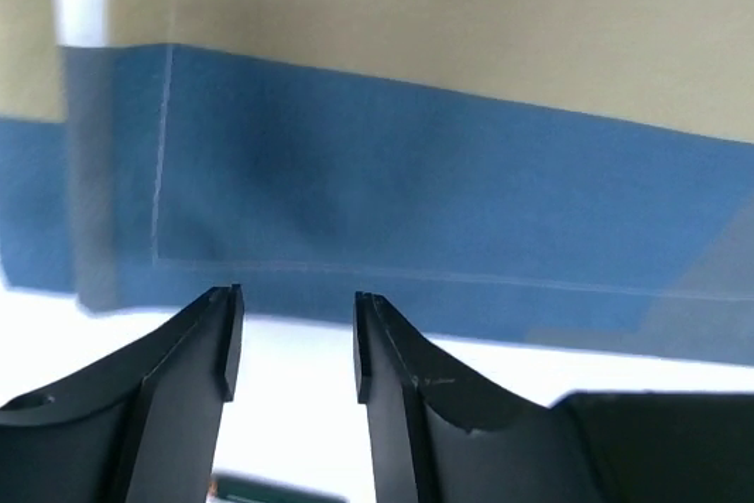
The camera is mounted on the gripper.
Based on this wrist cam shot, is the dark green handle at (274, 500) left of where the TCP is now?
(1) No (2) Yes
2

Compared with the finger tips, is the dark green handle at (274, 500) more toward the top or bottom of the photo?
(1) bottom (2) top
1

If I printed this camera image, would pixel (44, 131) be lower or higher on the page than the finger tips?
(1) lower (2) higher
2

